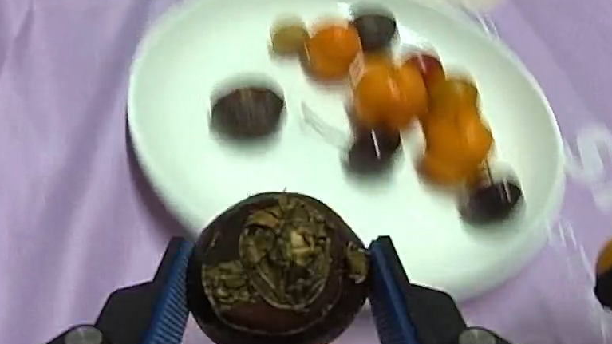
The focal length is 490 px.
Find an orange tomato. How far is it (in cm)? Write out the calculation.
Position in the image: (333, 45)
Endpoints: (305, 54), (361, 49)
Size in the image = sqrt((361 - 305)**2 + (54 - 49)**2) = 56 px
True size ~ 3.5 cm
Distance from the camera = focal length * true size / size in the image = 490 * 3.5 / 56 = 30.6 cm
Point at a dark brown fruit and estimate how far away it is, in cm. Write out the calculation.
Position in the image: (245, 114)
Endpoints: (211, 112), (282, 112)
Size in the image = 282 - 211 = 71 px
True size ~ 3.8 cm
Distance from the camera = focal length * true size / size in the image = 490 * 3.8 / 71 = 26.2 cm
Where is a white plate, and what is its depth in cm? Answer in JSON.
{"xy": [209, 45], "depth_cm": 31.4}
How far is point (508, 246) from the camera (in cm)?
21.2
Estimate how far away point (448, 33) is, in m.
0.345
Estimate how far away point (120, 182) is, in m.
0.242
